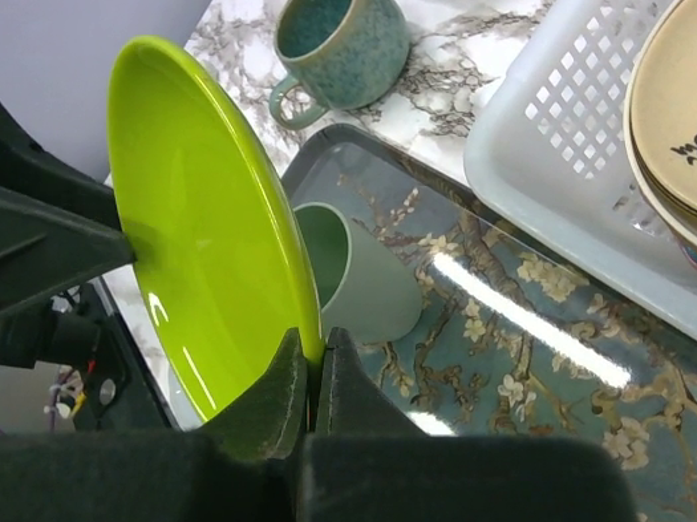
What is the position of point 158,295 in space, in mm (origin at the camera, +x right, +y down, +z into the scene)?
(-84, 15, 230)

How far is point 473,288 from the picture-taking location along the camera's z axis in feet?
1.17

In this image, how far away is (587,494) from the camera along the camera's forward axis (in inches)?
1.22

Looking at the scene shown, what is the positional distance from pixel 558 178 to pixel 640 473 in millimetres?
164

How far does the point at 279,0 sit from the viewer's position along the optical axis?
633 mm

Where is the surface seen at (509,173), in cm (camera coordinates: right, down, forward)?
(8.3, -4.5, 27.0)

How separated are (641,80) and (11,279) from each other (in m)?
0.31

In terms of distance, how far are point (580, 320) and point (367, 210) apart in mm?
194

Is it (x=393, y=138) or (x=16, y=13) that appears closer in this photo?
(x=393, y=138)

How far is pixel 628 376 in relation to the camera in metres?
0.28

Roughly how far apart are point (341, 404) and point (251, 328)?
112 mm

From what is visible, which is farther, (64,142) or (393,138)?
(64,142)

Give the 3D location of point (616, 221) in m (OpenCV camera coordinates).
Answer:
(0.162, -0.024, 0.316)

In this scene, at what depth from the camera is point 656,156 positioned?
25.0 cm

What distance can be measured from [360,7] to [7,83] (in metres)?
0.56

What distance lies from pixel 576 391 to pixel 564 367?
15 mm

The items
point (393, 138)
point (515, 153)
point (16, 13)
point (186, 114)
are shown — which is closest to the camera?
point (186, 114)

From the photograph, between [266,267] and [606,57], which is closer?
[266,267]

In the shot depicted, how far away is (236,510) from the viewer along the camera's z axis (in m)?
0.05

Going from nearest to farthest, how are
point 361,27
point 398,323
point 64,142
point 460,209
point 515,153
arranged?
point 515,153 < point 398,323 < point 460,209 < point 361,27 < point 64,142

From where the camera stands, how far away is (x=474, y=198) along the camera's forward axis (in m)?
0.37

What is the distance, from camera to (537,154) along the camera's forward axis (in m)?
0.29

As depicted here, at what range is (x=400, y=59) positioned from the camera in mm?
446
